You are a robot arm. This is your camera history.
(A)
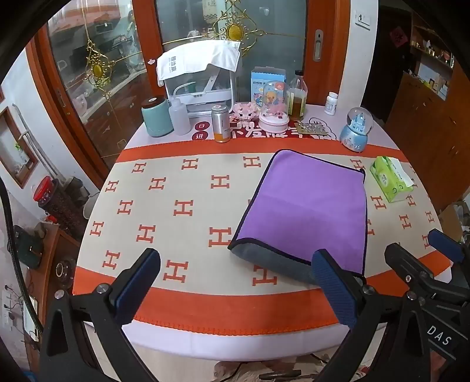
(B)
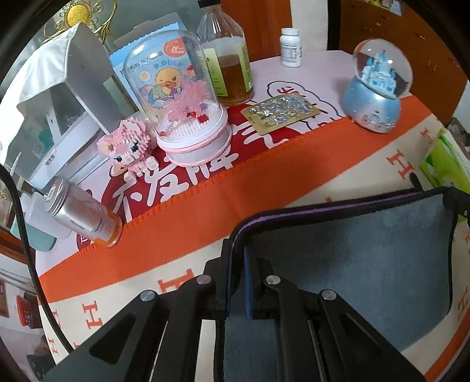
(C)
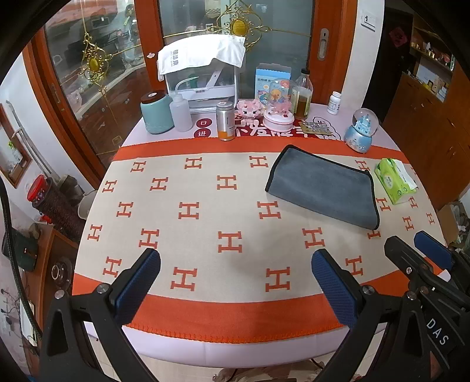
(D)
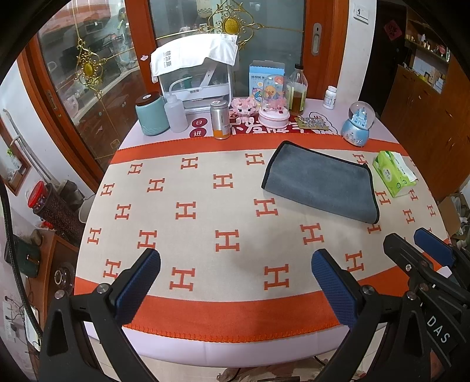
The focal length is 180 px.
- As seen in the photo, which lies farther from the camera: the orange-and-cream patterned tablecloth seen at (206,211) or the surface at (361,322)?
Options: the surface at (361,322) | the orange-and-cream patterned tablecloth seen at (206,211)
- the orange-and-cream patterned tablecloth seen at (206,211)
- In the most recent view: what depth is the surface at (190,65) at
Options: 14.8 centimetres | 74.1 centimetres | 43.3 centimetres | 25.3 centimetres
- 43.3 centimetres
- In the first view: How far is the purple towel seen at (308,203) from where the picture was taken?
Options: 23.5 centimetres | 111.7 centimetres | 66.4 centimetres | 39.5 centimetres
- 39.5 centimetres
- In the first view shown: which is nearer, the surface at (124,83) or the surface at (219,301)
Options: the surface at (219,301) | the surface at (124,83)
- the surface at (219,301)
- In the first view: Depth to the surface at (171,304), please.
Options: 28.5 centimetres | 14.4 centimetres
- 28.5 centimetres
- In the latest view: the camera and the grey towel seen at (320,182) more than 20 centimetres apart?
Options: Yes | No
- Yes
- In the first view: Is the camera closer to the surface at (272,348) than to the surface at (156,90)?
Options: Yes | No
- Yes
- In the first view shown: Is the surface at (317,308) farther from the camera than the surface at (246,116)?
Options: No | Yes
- No
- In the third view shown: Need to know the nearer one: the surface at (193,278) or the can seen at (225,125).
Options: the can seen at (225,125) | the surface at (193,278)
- the surface at (193,278)
